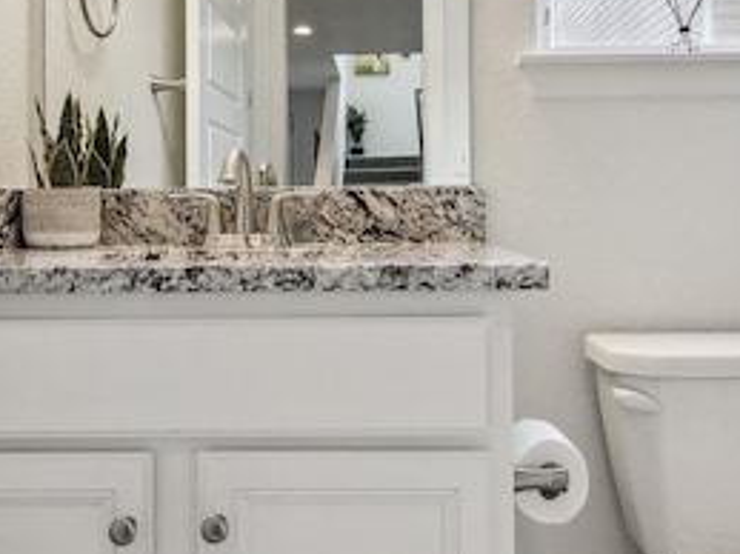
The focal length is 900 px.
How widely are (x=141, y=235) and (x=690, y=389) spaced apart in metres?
0.94

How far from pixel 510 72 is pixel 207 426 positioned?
90 centimetres

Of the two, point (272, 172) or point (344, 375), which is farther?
point (272, 172)

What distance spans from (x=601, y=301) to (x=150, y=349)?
34.9 inches

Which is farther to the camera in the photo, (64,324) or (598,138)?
(598,138)

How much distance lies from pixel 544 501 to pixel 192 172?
2.76 ft

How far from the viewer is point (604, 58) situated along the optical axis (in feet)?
5.08

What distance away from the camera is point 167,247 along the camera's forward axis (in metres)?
1.57

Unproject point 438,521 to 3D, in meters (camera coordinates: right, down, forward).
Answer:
(0.07, 0.27, 1.01)

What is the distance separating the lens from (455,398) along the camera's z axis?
1.00 metres

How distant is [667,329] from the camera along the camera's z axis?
160cm

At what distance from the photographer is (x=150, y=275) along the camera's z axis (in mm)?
991

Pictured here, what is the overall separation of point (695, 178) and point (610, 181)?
151 millimetres

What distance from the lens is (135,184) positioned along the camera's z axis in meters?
1.61

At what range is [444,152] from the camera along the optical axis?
5.21 feet

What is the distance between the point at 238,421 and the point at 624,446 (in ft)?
2.35

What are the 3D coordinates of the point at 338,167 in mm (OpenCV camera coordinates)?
(-56, -196, 1595)

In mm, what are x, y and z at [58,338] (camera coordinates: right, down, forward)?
(-344, 67, 997)

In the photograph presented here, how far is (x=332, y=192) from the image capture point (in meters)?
1.59

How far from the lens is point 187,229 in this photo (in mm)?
1593
